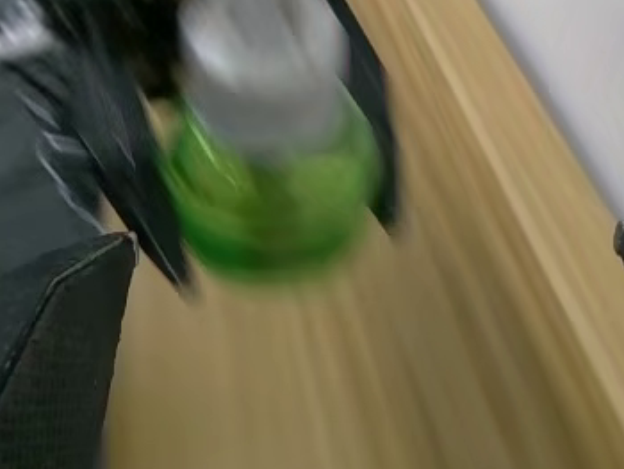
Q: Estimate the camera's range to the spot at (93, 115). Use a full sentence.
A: The distance between the camera and the spot at (93, 115) comes out to 16.0 centimeters.
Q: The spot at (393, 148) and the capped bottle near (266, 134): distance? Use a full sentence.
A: The real-world distance between the spot at (393, 148) and the capped bottle near (266, 134) is approximately 4.0 centimeters.
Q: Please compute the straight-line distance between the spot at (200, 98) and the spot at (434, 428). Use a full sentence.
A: Between the spot at (200, 98) and the spot at (434, 428), the distance is 22.7 centimeters.
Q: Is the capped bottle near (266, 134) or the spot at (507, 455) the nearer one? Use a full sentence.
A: The nearer to the camera, of the capped bottle near (266, 134) and the spot at (507, 455), is the capped bottle near (266, 134).
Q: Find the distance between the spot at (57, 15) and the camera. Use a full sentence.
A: Seen from the camera, the spot at (57, 15) lies at a depth of 16.6 centimeters.
